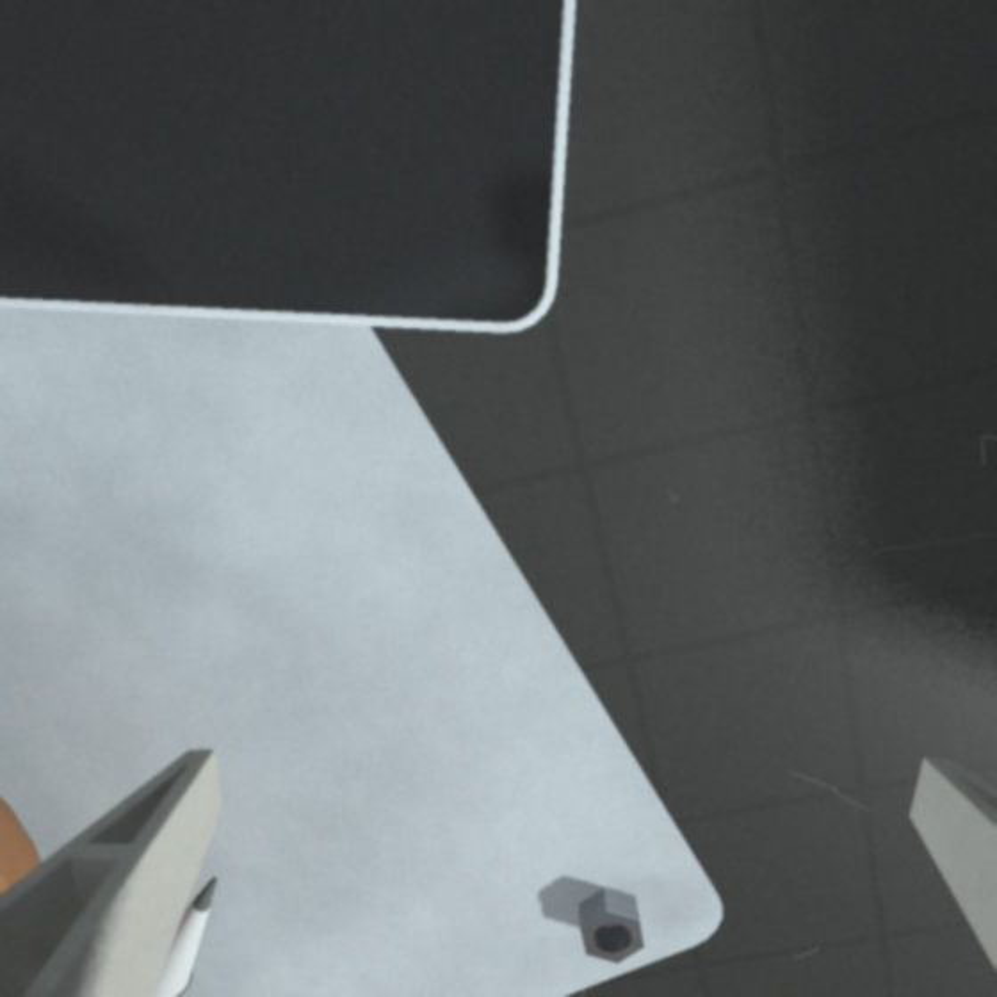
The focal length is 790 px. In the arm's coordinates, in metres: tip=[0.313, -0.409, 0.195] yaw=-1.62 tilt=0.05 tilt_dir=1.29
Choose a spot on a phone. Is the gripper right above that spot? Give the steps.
Phone: at (285, 159)
Spot straight below the gripper: (549, 499)
Offset right in the image ≈ -0.055 m
Offset up in the image ≈ 0.070 m
Image right, in the arm's axes = (cos(yaw), sin(yaw)) = (cos(-1.62), sin(-1.62)) = (-0.049, -0.999)
Image up, in the arm's axes = (-sin(yaw), cos(yaw)) = (0.999, -0.049)
Move = offset right × image right + offset up × image up = -0.055 × (-0.049, -0.999) + 0.070 × (0.999, -0.049) = (0.073, 0.052) m
New position = tip + move = (0.313, -0.409) + (0.073, 0.052) = (0.386, -0.357) m
Length of the move = √(0.073² + 0.052²) = 0.090 m
Lined up (within 0.02 m)? 0.090 ≥ 0.02, so no
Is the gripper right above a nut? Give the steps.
Nut: at (616, 935)
Spot straight below the gripper: (549, 499)
Offset right in the image ≈ 0.024 m
Offset up in the image ≈ -0.125 m
Image right, in the arm's axes = (cos(yaw), sin(yaw)) = (cos(-1.62), sin(-1.62)) = (-0.049, -0.999)
Image up, in the arm's axes = (-sin(yaw), cos(yaw)) = (0.999, -0.049)
Move = offset right × image right + offset up × image up = 0.024 × (-0.049, -0.999) + (-0.125) × (0.999, -0.049) = (-0.126, -0.018) m
New position = tip + move = (0.313, -0.409) + (-0.126, -0.018) = (0.187, -0.427) m
Length of the move = √((-0.126)² + (-0.018)²) = 0.127 m
Lined up (within 0.02 m)? 0.127 ≥ 0.02, so no
